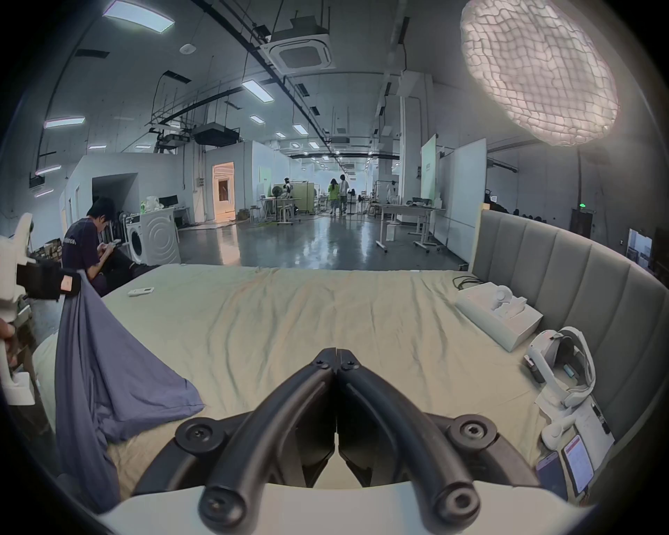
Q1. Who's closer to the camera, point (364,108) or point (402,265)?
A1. point (402,265)

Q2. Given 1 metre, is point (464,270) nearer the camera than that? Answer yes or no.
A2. no

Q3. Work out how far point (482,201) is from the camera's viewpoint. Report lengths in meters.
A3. 2.03

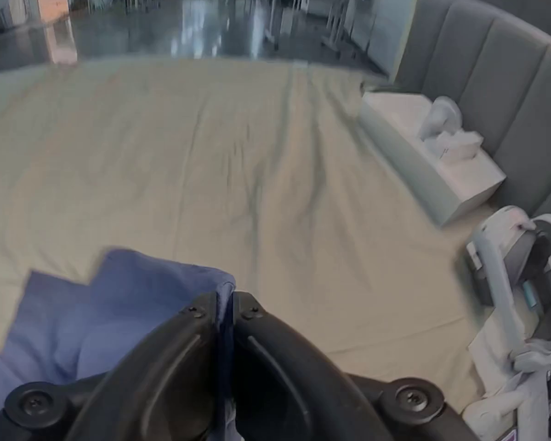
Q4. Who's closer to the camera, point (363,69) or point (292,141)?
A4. point (292,141)

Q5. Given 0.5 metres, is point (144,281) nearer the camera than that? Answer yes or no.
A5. yes

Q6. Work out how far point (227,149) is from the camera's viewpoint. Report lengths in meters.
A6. 0.39

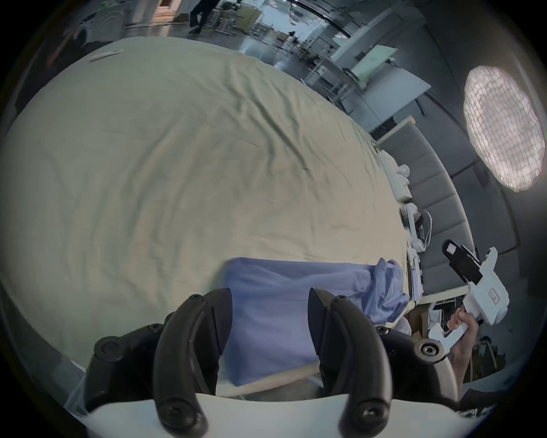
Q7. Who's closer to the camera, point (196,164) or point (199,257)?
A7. point (199,257)

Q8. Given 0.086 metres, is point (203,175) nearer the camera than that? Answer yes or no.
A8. no

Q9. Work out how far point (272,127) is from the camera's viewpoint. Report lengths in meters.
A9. 0.33

